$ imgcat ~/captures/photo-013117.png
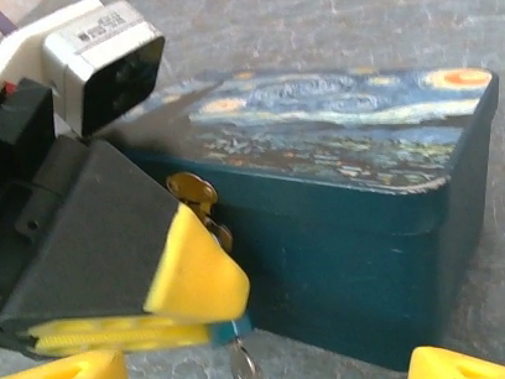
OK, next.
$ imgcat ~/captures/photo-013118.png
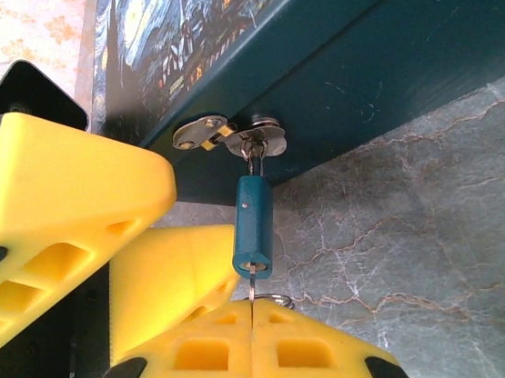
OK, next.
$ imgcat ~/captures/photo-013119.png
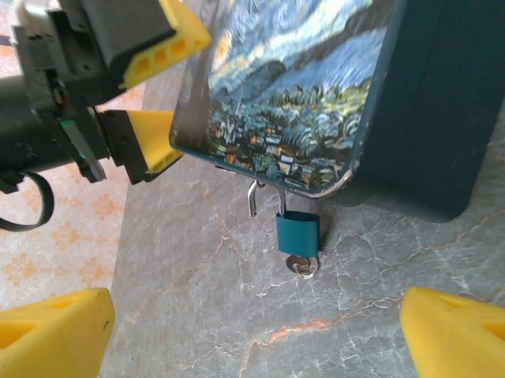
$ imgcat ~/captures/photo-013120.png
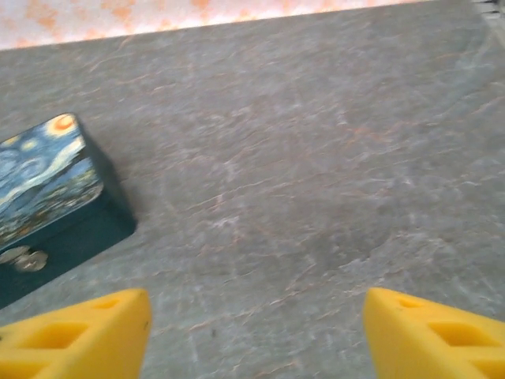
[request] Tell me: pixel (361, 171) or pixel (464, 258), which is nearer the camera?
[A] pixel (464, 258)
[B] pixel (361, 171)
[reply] A
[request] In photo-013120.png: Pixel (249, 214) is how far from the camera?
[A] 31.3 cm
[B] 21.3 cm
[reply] A
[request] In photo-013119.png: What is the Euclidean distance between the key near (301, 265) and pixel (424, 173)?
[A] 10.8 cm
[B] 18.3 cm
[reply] A
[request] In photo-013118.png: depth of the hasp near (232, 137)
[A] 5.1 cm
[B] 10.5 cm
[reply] B
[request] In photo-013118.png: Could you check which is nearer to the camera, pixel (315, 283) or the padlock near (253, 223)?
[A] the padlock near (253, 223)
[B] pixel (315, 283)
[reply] A
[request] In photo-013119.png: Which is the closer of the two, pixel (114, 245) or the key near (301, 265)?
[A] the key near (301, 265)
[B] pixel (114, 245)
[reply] A
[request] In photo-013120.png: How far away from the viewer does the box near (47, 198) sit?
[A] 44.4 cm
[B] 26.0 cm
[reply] B
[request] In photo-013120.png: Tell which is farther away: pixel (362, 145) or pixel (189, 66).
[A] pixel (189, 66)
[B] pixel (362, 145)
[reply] A
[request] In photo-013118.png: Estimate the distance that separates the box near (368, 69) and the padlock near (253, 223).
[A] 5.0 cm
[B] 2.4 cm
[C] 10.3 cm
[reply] A
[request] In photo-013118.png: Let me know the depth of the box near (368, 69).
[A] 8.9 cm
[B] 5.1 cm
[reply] A
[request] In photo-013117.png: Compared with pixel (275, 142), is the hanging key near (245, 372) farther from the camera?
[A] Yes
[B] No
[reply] A
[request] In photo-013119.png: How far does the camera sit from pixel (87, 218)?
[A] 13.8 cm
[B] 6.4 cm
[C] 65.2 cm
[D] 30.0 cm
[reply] C
